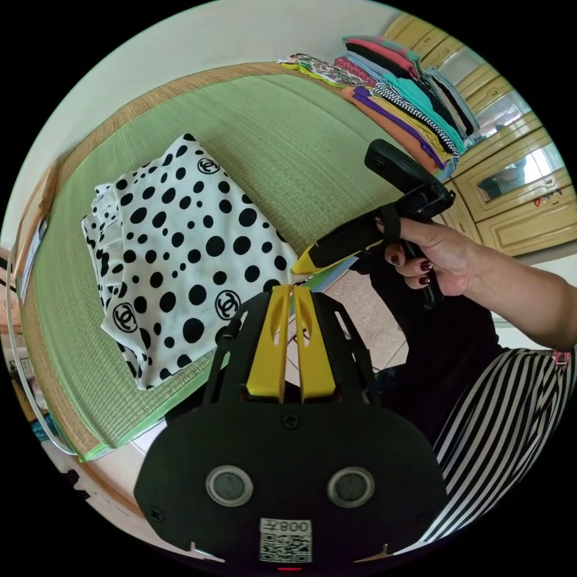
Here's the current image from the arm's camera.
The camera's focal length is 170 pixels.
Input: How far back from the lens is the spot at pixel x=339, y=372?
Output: 2.7 in
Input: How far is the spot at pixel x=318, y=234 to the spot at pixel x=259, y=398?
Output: 10.0 in
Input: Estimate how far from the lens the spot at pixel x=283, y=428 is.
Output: 1.8 in
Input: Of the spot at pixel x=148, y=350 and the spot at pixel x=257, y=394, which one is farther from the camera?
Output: the spot at pixel x=148, y=350
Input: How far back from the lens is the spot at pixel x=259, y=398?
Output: 2.4 in
